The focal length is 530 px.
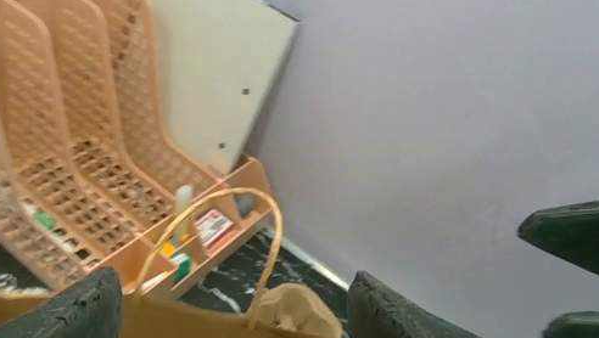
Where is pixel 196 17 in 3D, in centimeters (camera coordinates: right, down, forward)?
(-14.3, -20.7, 73.1)

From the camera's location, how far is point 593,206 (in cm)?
21.8

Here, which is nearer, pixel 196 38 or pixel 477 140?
pixel 477 140

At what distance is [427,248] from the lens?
74.0 centimetres

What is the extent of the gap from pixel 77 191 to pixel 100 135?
112mm

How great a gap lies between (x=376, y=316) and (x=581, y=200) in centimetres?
58.3

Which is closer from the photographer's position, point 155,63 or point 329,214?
point 155,63

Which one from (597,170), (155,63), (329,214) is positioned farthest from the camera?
(329,214)

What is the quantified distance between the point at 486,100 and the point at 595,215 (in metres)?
0.433

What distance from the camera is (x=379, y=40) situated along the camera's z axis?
65.9 cm

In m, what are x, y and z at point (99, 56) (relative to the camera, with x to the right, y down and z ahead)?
(-0.253, -0.142, 0.652)

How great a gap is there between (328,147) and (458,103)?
0.187 meters

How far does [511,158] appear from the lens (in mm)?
639

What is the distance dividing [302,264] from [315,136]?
194mm

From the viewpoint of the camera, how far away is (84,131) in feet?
2.578

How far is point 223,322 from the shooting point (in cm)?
31.6

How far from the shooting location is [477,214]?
68.5cm

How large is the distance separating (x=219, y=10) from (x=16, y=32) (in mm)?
259

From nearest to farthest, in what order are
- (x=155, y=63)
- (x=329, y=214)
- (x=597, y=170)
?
1. (x=597, y=170)
2. (x=155, y=63)
3. (x=329, y=214)

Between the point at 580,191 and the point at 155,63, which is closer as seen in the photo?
the point at 580,191

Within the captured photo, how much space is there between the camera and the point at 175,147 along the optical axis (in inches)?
30.37

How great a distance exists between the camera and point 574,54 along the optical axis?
1.864ft

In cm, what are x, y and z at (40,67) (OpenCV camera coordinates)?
(-29.7, -11.7, 58.4)
